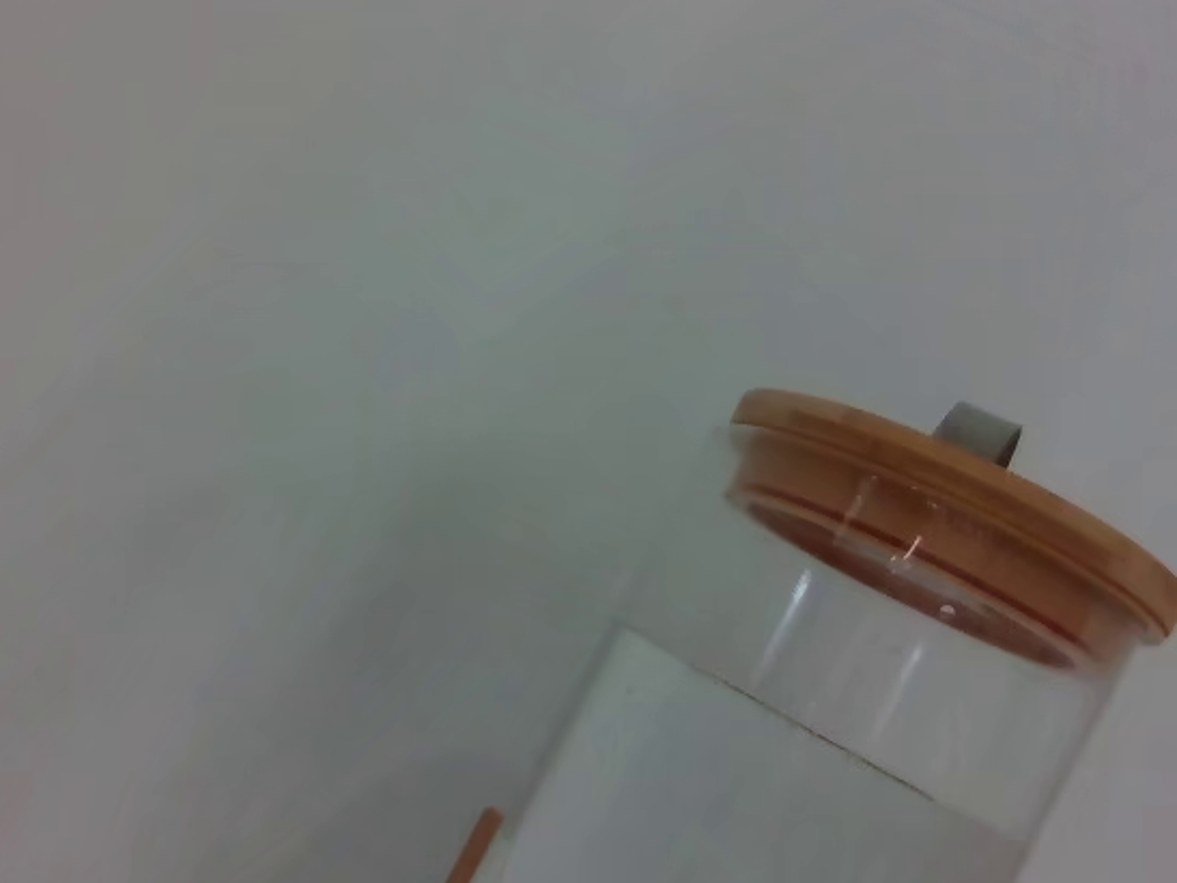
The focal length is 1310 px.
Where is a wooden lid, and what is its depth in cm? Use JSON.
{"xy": [922, 520], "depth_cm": 36.0}
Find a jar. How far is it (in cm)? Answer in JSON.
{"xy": [868, 649], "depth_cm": 36.9}
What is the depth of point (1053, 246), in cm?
56.8
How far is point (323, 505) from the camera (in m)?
0.510
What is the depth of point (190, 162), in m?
0.490
